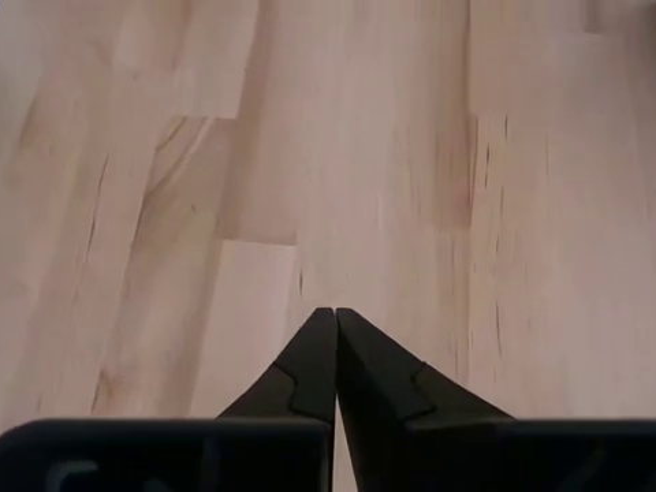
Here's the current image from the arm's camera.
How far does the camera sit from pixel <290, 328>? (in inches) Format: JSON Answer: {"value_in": 9.0}
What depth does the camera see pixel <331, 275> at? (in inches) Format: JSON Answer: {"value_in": 9.4}
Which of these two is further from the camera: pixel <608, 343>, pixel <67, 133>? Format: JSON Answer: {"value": "pixel <67, 133>"}
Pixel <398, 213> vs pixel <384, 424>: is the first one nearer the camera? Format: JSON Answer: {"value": false}
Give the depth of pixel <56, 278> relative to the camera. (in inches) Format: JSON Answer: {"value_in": 9.4}
